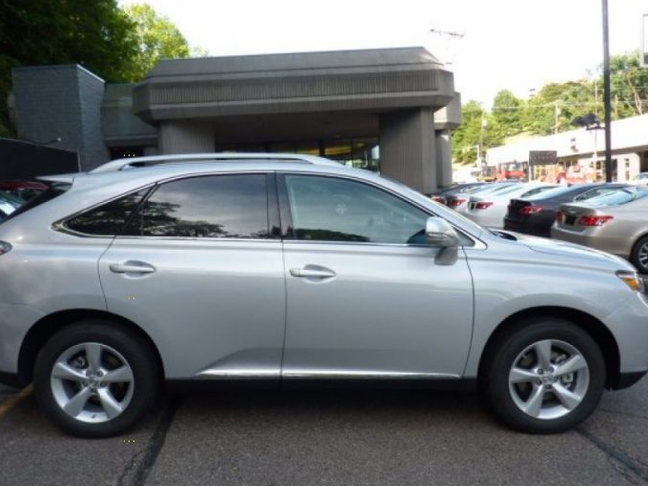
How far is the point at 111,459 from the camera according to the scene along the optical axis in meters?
3.65

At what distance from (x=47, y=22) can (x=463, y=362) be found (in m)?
32.8

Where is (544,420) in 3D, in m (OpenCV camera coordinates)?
(1.38, 1.11, 3.98)

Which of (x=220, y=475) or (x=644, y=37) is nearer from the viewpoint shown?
(x=220, y=475)

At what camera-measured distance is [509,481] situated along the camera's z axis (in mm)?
3406

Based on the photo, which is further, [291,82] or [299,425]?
[291,82]

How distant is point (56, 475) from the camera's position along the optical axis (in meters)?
3.45

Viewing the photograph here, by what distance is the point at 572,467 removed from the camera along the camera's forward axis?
3.59 metres

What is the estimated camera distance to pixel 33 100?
2687cm

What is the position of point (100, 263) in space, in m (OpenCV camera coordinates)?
(-1.36, 0.12, 3.83)

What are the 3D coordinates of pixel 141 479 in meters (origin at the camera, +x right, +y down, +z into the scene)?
(-0.99, 1.28, 3.42)

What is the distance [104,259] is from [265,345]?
111cm

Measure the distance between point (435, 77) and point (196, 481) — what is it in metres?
19.9

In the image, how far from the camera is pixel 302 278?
12.6 feet

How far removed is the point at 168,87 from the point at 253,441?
19724mm

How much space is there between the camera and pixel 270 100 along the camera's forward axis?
21714 mm

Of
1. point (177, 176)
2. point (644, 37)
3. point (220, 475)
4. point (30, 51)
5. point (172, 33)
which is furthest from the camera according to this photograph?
point (172, 33)

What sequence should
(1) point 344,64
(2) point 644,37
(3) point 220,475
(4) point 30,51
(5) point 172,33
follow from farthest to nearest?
1. (5) point 172,33
2. (2) point 644,37
3. (4) point 30,51
4. (1) point 344,64
5. (3) point 220,475

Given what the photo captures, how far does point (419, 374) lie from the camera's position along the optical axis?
3.93 m

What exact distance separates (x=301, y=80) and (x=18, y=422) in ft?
61.2

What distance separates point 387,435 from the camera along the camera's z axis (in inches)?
157

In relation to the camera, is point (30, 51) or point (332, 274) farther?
point (30, 51)

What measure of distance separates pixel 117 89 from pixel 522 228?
75.4ft
